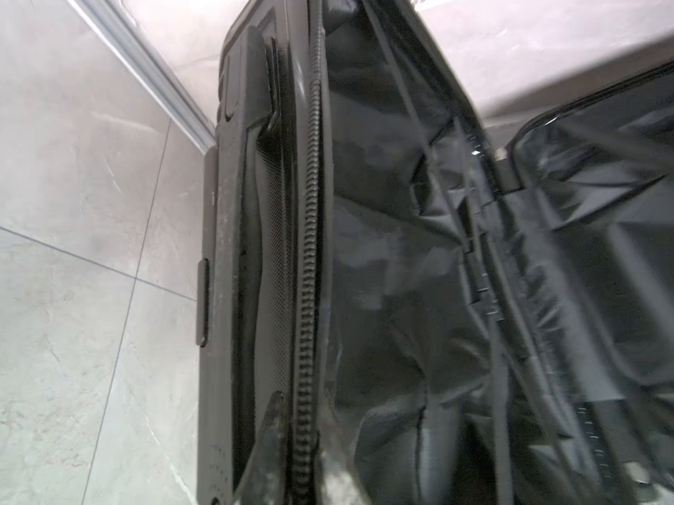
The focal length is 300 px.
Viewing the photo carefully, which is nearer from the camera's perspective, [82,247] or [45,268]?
[45,268]

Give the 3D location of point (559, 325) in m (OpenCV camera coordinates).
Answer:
(0.194, 0.060, 0.289)

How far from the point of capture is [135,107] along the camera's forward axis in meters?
0.388

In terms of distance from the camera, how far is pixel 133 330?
1.194 ft

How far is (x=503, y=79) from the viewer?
482 millimetres

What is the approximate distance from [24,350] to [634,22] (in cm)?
79.0

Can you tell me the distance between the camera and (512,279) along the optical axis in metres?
0.288

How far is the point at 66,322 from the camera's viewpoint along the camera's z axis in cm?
28.2

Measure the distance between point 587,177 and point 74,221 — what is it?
0.530 metres

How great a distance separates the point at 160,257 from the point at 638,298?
0.531 metres

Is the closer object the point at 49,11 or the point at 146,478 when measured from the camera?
the point at 49,11

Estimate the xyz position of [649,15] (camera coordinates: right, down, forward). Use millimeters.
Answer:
(394, -283, 420)

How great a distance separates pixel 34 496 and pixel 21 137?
32.4 cm

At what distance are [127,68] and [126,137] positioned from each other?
0.311ft

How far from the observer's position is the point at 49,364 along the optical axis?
0.266 m

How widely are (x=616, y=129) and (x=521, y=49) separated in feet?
0.690

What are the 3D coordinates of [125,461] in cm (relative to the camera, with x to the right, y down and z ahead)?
(-26.3, 24.3, 34.2)

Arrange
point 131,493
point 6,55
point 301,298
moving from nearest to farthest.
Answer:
point 301,298 < point 6,55 < point 131,493

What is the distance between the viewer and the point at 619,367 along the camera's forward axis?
27.3 cm

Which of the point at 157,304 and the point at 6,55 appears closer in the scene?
the point at 6,55

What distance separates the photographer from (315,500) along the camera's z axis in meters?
0.066

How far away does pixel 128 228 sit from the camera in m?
0.364

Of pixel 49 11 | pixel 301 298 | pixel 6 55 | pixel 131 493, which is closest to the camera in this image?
pixel 301 298
